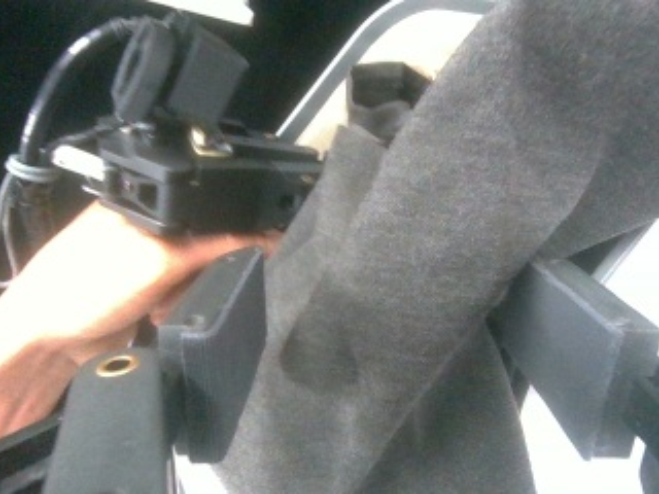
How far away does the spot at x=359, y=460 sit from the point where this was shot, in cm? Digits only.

12.3

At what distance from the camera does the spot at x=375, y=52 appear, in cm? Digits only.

27.0

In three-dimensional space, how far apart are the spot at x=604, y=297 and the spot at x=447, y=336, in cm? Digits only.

3.3

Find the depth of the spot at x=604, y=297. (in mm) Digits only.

81

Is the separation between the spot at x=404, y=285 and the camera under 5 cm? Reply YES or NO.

NO

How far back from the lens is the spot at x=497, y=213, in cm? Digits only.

8.9

